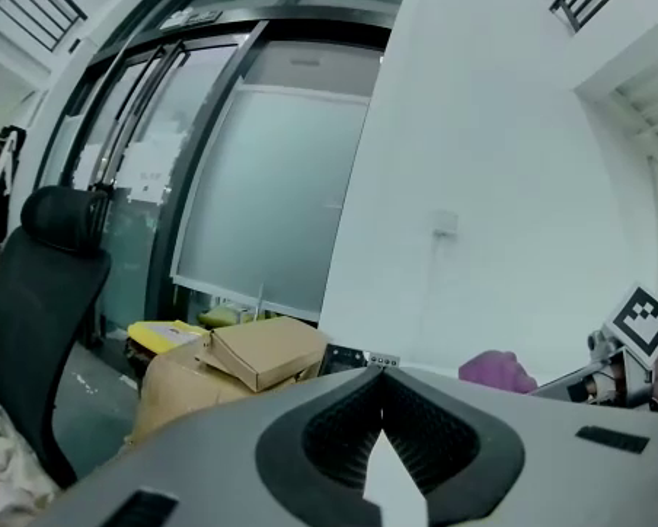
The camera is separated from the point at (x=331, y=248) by 110.3 centimetres.
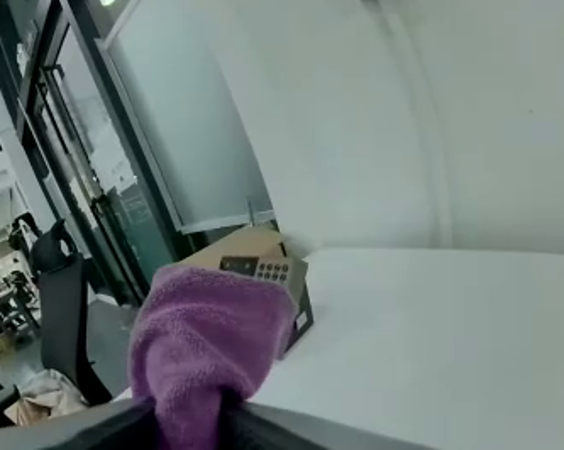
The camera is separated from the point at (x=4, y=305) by 198.1 centimetres.
